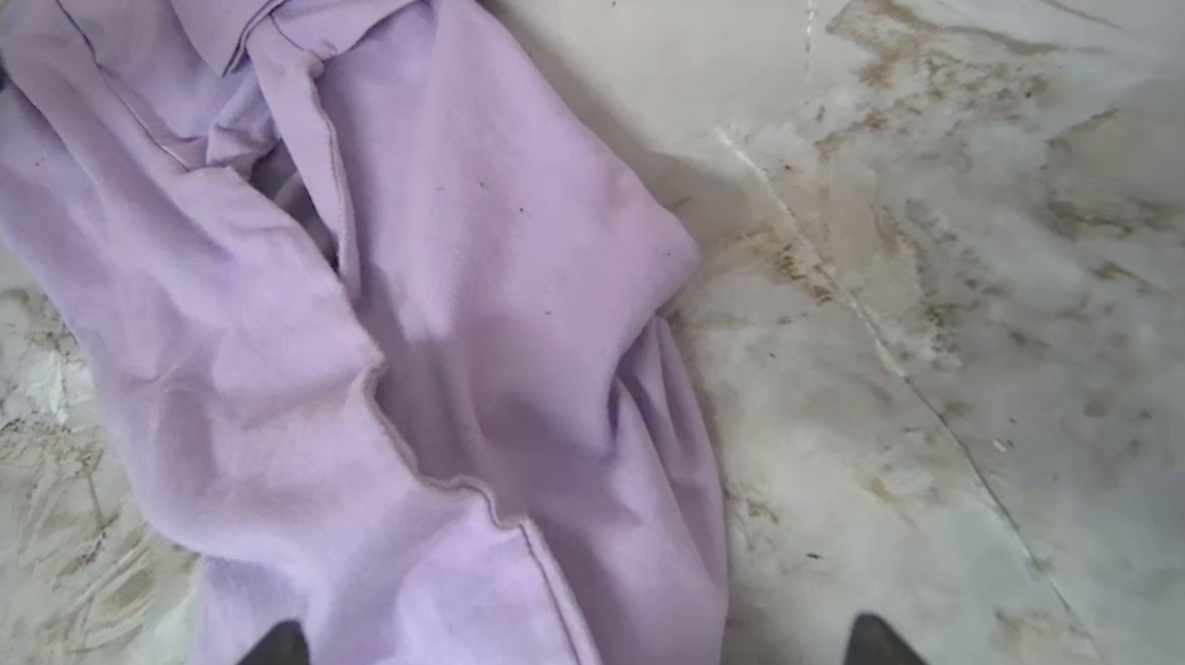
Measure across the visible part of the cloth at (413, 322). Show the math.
Real span ≈ 19.5 cm
Edges: (125, 461), (657, 206)
Apparent span = √((657 - 125)² + (461 - 206)²) = 590 px
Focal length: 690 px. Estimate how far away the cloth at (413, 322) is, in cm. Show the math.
Distance = focal length · real span / apparent span = 690 · 19.5 / 590 = 22.8 cm
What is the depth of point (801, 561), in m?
0.181
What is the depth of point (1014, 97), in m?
0.188
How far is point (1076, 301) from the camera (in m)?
0.171
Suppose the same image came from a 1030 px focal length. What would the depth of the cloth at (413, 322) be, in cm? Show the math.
Distance = focal length · real span / apparent span = 1030 · 19.5 / 590 = 34.0 cm
